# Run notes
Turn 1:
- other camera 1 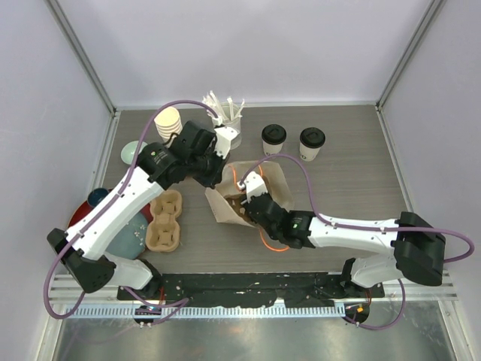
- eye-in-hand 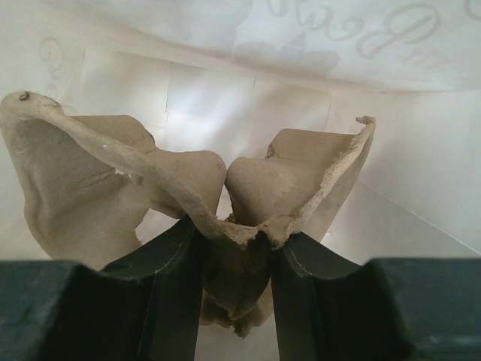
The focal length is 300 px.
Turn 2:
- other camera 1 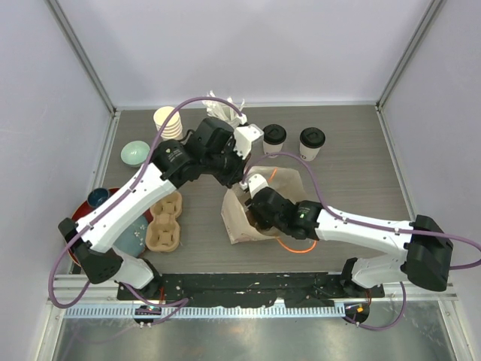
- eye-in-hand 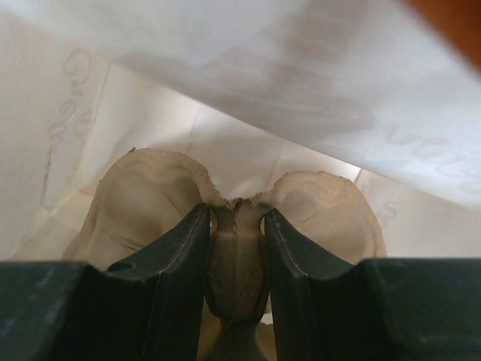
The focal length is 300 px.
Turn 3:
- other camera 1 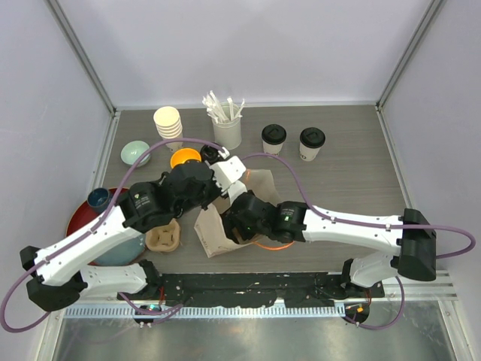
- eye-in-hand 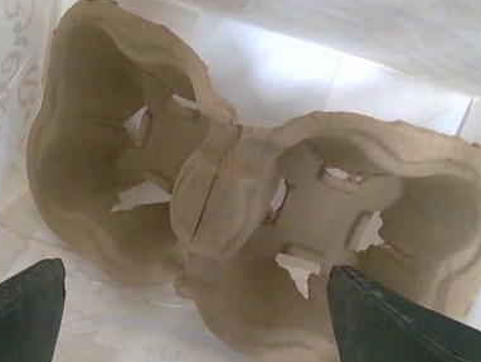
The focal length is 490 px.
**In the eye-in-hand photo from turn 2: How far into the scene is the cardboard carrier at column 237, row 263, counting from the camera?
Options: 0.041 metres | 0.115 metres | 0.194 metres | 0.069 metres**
0.115 metres

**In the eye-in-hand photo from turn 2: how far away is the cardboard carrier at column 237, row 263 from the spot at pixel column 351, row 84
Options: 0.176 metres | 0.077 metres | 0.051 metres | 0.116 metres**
0.116 metres

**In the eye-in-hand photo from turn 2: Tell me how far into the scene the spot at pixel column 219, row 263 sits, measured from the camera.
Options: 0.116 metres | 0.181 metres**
0.116 metres

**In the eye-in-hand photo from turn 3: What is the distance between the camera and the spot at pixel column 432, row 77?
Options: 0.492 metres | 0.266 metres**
0.266 metres

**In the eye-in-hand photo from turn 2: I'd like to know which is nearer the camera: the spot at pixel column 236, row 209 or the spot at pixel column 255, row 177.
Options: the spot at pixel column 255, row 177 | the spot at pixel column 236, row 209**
the spot at pixel column 236, row 209

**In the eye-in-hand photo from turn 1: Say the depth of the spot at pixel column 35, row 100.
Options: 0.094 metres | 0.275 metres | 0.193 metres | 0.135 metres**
0.094 metres

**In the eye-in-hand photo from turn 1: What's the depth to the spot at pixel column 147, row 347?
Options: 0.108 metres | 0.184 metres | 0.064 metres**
0.064 metres

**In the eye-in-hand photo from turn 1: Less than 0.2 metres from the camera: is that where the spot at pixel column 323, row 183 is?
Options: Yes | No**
Yes

